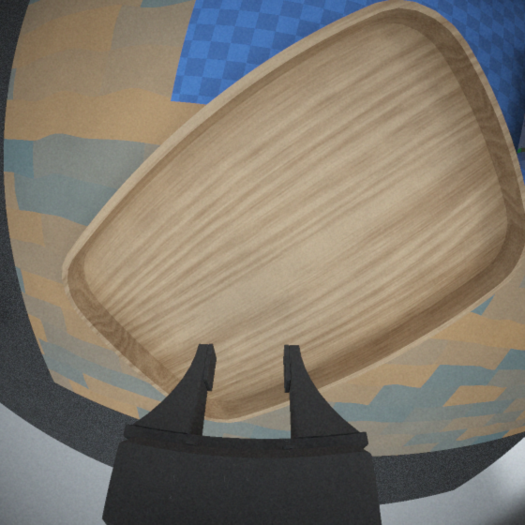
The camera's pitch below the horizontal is 65 degrees.
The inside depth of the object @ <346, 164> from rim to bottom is 24 mm.
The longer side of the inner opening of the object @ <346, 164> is 335 mm.
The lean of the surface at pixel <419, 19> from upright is 0 degrees.
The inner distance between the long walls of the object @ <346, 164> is 203 mm.
